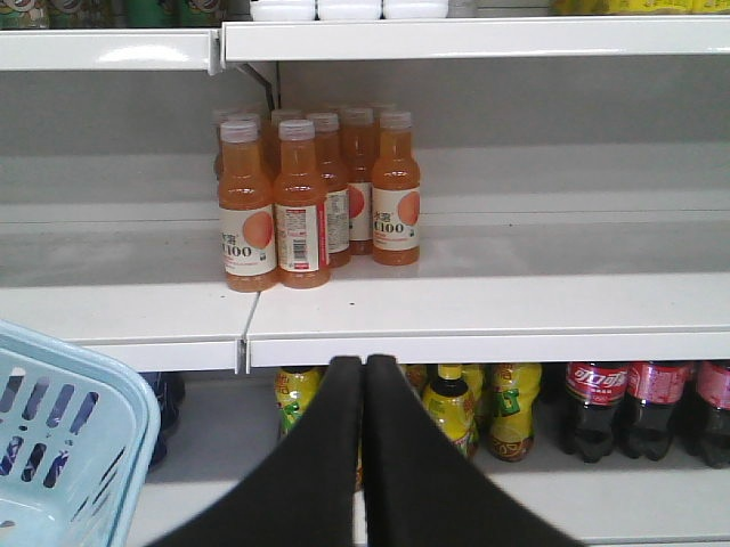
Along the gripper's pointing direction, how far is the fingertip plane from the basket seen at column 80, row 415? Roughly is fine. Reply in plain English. 9 inches along the approach axis.
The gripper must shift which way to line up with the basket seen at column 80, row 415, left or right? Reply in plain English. Pretty sure it's left.
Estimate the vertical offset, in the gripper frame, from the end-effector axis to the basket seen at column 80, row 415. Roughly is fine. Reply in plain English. Target offset 7 inches down.
